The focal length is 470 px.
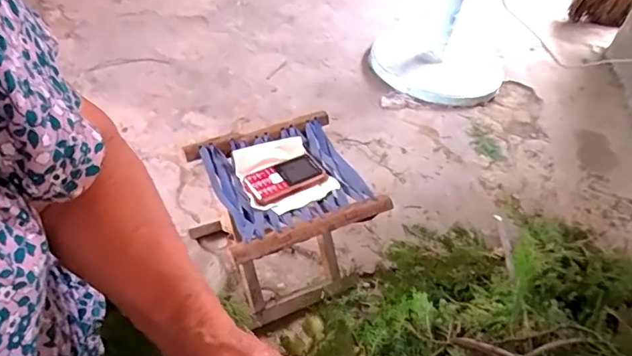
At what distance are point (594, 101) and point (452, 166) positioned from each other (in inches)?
22.53

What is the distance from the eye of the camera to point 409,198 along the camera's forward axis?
3.475 ft

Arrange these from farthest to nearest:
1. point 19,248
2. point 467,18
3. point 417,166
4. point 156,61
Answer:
point 467,18 > point 156,61 > point 417,166 > point 19,248

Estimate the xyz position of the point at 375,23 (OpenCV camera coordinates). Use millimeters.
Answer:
(195, -513, 1599)

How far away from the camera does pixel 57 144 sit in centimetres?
24.2

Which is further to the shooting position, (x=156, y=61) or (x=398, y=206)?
(x=156, y=61)

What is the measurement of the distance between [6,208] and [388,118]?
108.6 centimetres

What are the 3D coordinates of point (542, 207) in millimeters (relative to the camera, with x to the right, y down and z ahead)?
(498, 64, 1087)

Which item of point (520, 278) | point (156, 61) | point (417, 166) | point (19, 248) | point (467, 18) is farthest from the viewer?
point (467, 18)

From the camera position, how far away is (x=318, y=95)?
49.99 inches

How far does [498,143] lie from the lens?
120.7cm

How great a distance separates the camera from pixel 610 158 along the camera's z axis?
1.25 metres

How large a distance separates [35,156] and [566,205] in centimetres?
111.4

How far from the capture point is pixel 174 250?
288 mm

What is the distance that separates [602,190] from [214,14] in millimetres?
1132

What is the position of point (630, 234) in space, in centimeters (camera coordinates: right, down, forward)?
(66.8, 12.0, 106.1)

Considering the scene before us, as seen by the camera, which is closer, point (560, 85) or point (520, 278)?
point (520, 278)

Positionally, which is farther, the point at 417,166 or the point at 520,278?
the point at 417,166

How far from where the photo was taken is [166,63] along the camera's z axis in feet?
4.17

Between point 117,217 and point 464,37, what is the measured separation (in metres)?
1.42

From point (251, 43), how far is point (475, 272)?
87.8 cm

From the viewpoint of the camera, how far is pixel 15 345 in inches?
9.07

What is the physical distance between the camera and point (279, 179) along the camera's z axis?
2.323 feet
